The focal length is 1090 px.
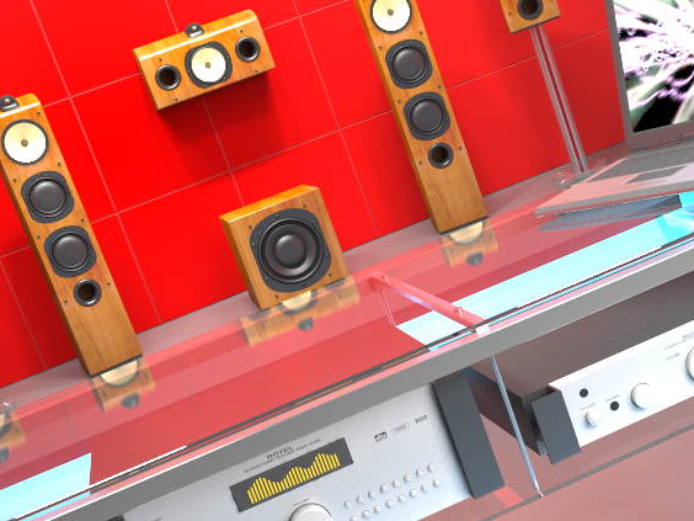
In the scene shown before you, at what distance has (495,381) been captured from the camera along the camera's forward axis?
1.33 metres

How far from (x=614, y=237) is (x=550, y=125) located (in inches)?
144

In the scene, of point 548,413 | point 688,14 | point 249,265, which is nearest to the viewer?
point 548,413

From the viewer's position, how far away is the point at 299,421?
113 centimetres

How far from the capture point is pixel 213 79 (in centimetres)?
432

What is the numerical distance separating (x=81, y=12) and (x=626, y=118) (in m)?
3.18

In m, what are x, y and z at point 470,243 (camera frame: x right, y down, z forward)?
(0.18, -0.03, 1.59)

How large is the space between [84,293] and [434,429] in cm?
319

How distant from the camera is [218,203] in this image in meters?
4.59

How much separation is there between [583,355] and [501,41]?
12.0 feet

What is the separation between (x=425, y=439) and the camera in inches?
47.4

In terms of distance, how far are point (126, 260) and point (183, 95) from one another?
74 cm

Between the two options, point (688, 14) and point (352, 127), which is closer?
point (688, 14)

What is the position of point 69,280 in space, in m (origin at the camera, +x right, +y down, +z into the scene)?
(-1.00, 0.07, 3.95)

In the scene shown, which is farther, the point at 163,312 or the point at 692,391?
the point at 163,312

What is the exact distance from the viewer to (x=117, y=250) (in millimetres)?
4527

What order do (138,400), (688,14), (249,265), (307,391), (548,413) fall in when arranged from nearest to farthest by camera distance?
(307,391), (548,413), (138,400), (688,14), (249,265)

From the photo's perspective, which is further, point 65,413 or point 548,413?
point 65,413

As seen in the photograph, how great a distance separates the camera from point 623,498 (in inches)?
85.8

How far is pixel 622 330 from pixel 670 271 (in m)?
0.16

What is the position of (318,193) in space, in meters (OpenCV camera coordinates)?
(-0.11, -0.25, 4.05)

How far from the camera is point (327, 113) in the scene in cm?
465

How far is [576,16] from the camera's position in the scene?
4.85m
